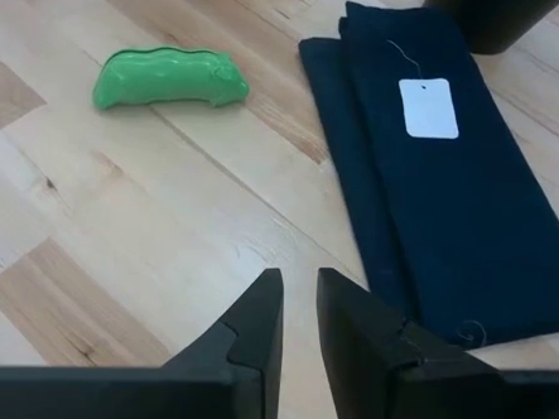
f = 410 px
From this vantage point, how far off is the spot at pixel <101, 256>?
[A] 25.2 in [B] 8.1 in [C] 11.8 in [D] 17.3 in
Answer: B
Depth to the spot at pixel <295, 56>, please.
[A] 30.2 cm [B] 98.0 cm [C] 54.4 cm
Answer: A
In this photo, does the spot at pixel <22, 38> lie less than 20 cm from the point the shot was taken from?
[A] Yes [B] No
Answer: B
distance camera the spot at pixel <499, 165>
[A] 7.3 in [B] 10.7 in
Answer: B
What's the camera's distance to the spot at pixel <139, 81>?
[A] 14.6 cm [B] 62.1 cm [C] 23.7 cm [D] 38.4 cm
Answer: C
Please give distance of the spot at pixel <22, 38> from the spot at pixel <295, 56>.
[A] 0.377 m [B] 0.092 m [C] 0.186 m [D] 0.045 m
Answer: C
